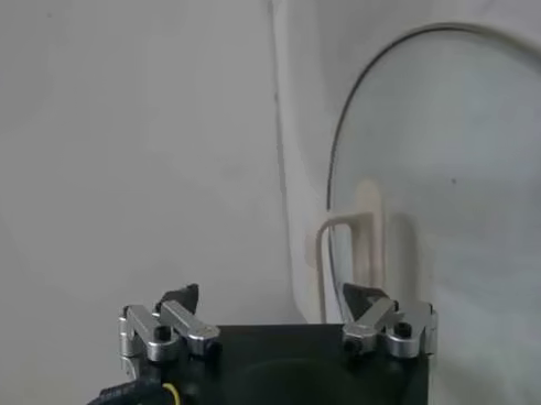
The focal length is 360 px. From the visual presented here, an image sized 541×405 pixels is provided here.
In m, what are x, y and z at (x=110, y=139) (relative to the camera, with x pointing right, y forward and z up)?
(-0.241, 0.535, 0.095)

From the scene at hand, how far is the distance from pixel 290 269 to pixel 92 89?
0.42 meters

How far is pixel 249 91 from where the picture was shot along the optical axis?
0.57 m

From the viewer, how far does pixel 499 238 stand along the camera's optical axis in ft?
0.59

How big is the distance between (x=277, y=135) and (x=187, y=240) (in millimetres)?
220

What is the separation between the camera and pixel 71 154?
0.52 m

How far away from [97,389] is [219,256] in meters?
0.29

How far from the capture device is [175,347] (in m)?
0.15

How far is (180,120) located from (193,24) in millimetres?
145

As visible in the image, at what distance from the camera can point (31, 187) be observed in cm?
51.6

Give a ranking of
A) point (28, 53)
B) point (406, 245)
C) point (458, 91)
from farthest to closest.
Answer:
1. point (28, 53)
2. point (406, 245)
3. point (458, 91)

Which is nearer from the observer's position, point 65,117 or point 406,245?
point 406,245

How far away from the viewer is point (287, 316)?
625 mm

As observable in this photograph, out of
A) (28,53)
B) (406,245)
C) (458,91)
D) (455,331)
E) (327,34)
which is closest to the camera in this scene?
(458,91)

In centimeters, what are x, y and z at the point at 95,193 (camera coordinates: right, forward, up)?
(-26.7, 53.7, 1.4)

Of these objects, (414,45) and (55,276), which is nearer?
(414,45)

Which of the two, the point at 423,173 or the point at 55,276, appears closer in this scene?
the point at 423,173

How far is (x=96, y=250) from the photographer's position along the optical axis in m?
0.55

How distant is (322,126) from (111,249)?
14.62 inches

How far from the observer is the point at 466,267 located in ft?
0.67

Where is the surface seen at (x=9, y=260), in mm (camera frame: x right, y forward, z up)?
(-392, 518, -87)

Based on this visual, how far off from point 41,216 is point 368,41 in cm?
50.3

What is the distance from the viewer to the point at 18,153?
19.99 inches
